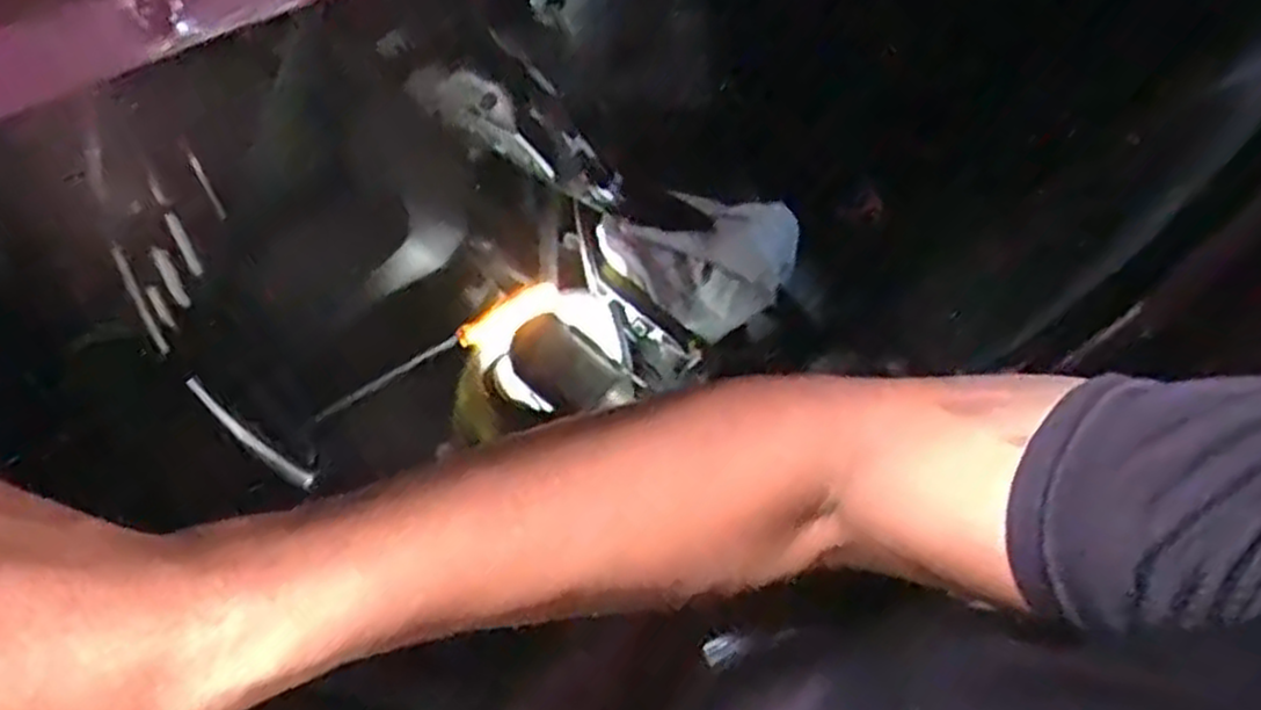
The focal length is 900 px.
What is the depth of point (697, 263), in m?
0.80
